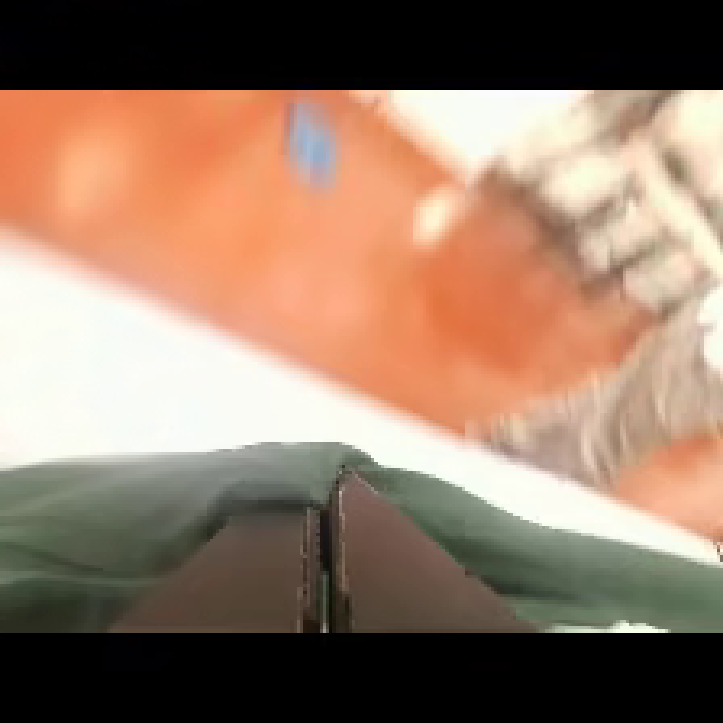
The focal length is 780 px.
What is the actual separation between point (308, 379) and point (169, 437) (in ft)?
0.641

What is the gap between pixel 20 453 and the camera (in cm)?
56.5

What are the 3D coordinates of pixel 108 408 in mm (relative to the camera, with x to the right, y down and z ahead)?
(-188, 28, 636)

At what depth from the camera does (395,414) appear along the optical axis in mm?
883

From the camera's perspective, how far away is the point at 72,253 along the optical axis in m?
0.651

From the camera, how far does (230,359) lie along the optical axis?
0.754 meters

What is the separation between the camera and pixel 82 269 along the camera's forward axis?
65.3cm

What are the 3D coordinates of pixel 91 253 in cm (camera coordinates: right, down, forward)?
(-21.0, -10.4, 66.4)

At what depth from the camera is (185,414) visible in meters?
0.691

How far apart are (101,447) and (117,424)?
0.090ft

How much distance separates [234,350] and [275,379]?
5.6 centimetres

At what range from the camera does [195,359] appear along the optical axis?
72.2 cm

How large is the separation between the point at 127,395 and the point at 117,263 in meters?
0.120

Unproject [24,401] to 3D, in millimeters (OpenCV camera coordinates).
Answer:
(-236, 21, 584)

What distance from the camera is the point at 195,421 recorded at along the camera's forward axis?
696 mm

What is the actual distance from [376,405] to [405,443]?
2.27 inches

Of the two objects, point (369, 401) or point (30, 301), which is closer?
point (30, 301)

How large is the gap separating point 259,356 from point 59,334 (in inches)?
8.43

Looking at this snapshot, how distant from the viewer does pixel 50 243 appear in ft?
2.084
